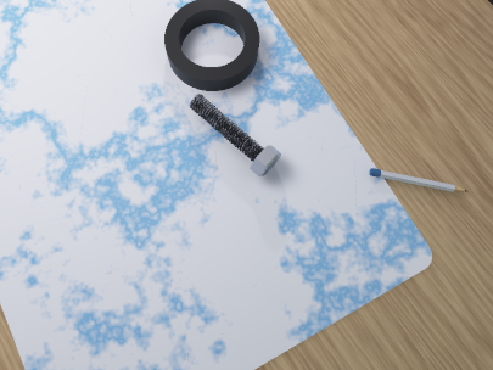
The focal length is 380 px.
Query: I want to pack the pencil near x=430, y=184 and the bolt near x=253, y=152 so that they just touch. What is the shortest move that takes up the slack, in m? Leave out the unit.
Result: 0.10
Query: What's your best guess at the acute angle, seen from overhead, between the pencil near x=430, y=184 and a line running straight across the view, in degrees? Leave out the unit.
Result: 11
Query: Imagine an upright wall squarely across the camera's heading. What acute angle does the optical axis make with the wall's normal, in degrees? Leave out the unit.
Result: 75
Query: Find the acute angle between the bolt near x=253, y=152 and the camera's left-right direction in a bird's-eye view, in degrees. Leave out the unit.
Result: 42
